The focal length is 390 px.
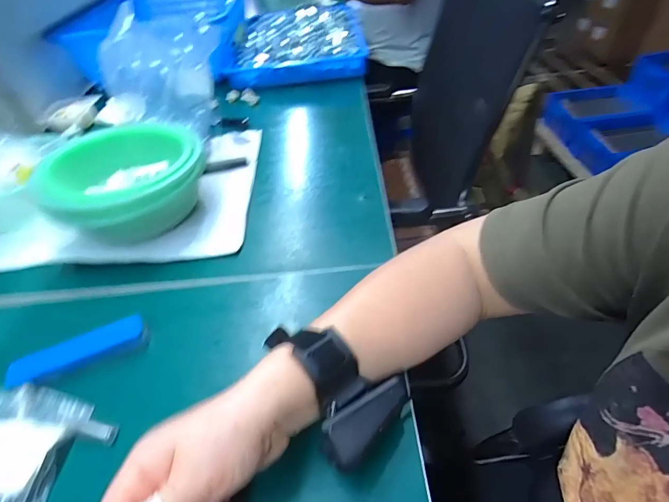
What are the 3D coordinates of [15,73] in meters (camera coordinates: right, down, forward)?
(-0.602, -0.334, 0.734)

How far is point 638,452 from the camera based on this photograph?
0.232 m

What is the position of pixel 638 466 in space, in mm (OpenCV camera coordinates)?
(186, 132, 233)

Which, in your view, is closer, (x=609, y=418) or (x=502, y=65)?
(x=609, y=418)

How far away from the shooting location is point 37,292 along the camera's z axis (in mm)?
428

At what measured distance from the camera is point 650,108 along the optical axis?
57.90 inches

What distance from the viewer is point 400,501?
10.06 inches

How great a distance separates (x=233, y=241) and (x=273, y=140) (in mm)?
246

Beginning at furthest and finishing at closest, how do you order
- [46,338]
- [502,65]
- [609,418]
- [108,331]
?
1. [502,65]
2. [46,338]
3. [108,331]
4. [609,418]

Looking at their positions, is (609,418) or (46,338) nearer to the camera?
(609,418)

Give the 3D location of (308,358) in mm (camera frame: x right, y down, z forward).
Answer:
(-17, 72, 258)

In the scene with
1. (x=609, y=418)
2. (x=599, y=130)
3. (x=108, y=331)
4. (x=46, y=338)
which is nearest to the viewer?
(x=609, y=418)

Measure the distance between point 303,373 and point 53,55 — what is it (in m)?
0.881

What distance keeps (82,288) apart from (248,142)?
32.3 centimetres

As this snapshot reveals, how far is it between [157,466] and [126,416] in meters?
0.124

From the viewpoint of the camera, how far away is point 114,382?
32.9 cm

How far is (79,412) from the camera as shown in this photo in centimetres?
30.9

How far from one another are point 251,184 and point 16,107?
411mm

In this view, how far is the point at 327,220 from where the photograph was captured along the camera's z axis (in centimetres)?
47.7

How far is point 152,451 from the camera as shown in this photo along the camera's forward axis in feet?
0.700

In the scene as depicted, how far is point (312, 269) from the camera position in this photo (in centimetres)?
41.4

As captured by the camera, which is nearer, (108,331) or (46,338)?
(108,331)

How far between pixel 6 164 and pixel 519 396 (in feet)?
3.711
